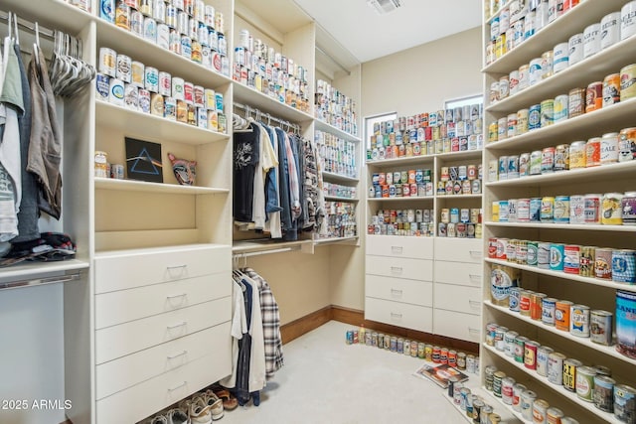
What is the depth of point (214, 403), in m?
1.815
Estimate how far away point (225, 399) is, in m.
1.916
